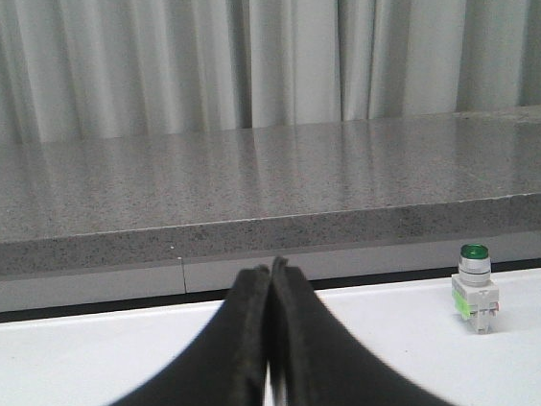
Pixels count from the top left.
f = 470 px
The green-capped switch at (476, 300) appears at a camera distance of 441 millimeters.
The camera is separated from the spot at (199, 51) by 1096 millimeters.
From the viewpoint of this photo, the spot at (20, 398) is 409 millimeters away.
